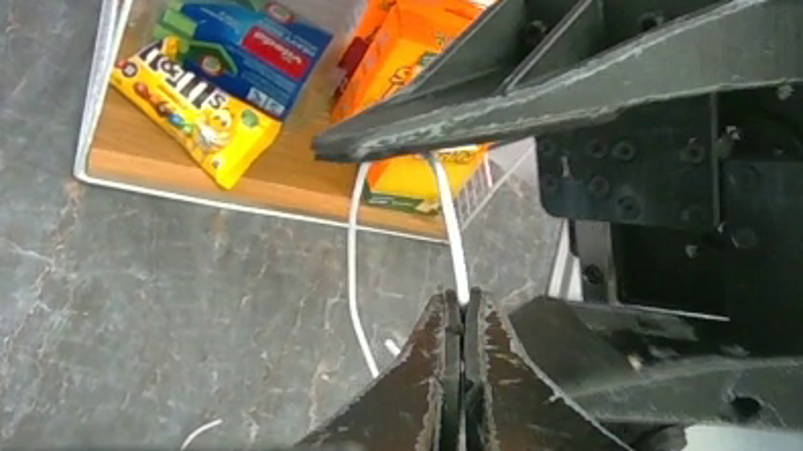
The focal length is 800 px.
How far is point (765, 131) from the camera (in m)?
0.186
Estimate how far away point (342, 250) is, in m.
0.639
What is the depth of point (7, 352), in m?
0.468
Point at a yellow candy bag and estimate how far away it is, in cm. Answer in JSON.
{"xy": [224, 135], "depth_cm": 59.5}
